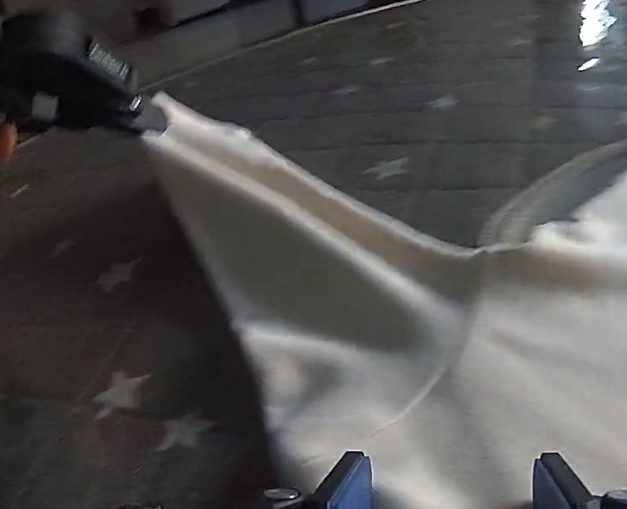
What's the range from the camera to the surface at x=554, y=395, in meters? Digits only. 0.185
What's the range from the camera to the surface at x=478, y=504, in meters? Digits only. 0.157
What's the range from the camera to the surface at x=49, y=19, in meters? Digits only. 0.263
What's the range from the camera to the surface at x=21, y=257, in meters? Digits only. 0.366
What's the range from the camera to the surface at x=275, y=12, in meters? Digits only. 4.394
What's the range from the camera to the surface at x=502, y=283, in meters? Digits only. 0.229
